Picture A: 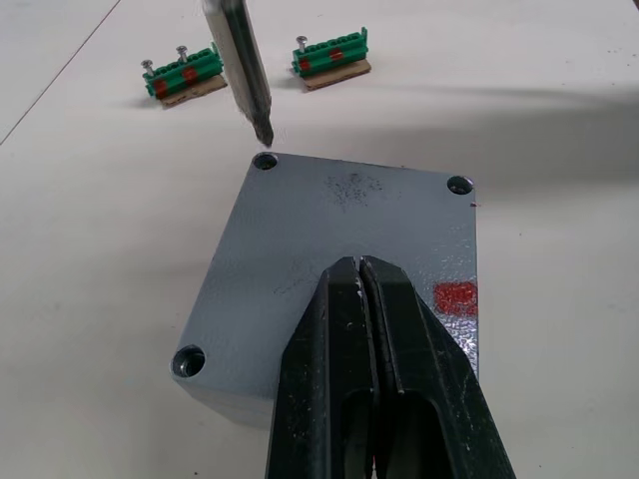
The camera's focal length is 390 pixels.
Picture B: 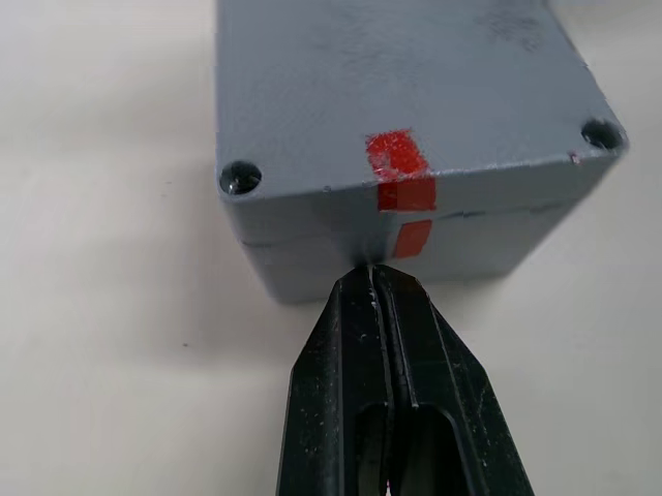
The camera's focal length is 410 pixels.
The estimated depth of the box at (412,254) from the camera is 0.095 meters.
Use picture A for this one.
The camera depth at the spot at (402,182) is 0.121 meters.
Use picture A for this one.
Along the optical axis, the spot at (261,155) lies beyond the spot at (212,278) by 0.027 meters.
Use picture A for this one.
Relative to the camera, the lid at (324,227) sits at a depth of 0.112 meters.
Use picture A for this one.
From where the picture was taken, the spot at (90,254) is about 0.183 meters away.
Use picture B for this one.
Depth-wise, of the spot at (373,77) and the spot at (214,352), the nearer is the spot at (373,77).
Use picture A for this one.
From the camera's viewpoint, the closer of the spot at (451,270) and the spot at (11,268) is the spot at (451,270).
